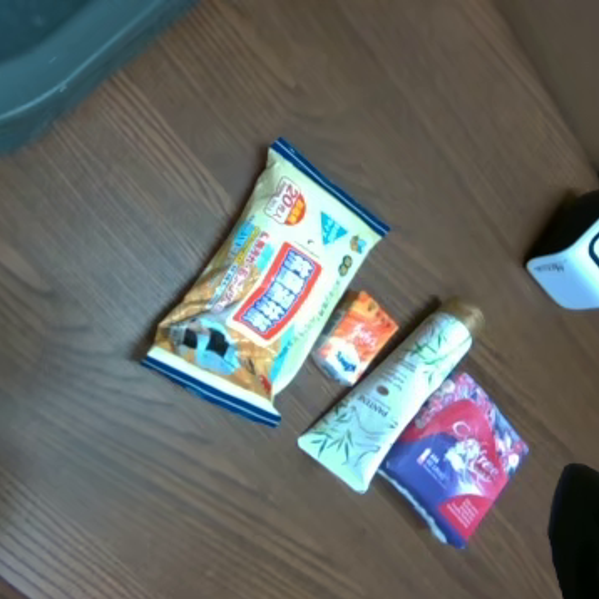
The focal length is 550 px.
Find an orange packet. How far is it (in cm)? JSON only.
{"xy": [357, 335], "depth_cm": 49.6}
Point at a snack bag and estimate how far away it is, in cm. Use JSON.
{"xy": [238, 333], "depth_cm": 46.7}
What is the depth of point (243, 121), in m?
0.479
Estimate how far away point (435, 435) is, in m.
0.496
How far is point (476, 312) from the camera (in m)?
0.532
